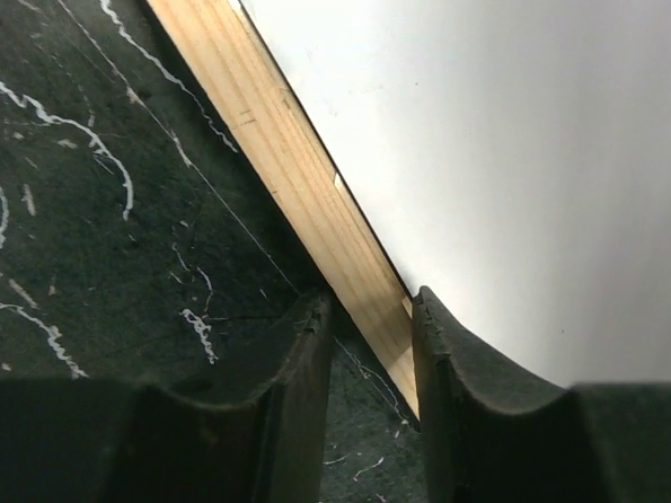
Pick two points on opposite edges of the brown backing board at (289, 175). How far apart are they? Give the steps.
Physical size ≈ 1.8 cm
Endpoints: (269, 188), (326, 152)
Size in the image = √((326 − 269)² + (188 − 152)²) = 67 px
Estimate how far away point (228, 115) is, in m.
0.12
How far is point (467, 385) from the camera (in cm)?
7.3
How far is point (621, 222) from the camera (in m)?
0.20
